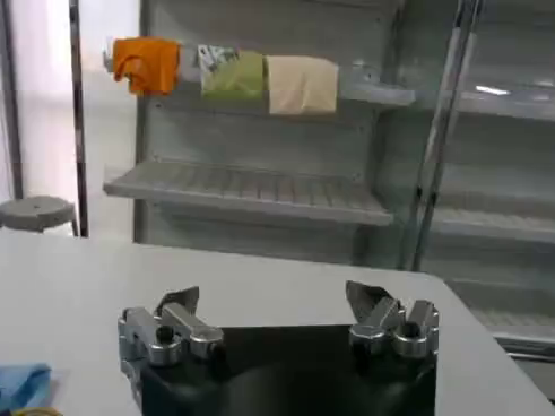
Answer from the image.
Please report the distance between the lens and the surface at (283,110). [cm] About 106.6 cm from the camera.
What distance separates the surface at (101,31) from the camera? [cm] Roughly 155.6 cm from the viewpoint.
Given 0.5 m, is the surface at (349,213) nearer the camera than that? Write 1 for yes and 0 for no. 0
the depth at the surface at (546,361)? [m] It's 1.202 m away.
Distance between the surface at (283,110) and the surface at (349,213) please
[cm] My estimate is 36.6 cm.
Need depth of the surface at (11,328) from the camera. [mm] Approximately 388 mm.
